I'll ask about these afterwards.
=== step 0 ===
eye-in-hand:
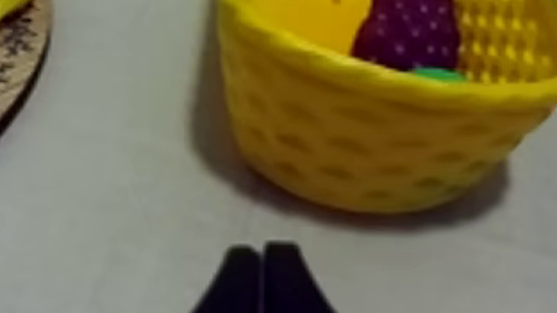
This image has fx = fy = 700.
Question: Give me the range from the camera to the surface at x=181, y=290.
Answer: 29.8cm

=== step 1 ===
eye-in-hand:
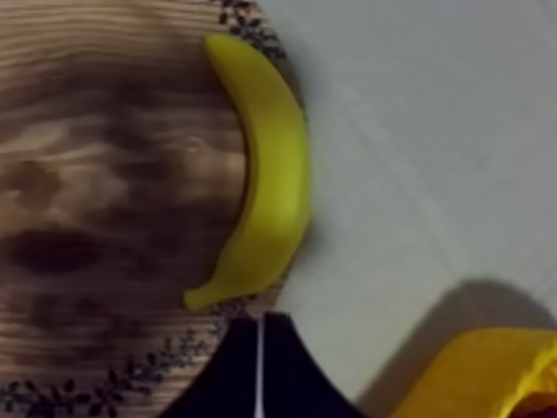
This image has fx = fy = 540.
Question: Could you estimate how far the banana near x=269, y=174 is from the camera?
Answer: 27.0cm

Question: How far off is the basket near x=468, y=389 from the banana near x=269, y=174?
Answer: 15.4cm

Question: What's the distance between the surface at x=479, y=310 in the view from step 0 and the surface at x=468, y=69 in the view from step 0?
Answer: 15.4cm

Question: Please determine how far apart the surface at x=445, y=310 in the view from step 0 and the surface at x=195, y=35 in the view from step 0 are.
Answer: 21.5cm

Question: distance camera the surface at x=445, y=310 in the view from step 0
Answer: 31.8cm

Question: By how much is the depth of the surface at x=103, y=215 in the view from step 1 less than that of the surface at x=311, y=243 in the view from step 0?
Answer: 4.5cm

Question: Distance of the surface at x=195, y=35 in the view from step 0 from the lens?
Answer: 41.0cm

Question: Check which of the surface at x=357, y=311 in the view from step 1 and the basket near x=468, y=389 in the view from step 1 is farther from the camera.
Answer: The surface at x=357, y=311 in the view from step 1

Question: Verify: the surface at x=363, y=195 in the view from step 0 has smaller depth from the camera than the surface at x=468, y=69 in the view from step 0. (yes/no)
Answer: Yes

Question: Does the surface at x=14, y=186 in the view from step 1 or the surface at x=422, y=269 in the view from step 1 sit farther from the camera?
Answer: The surface at x=422, y=269 in the view from step 1

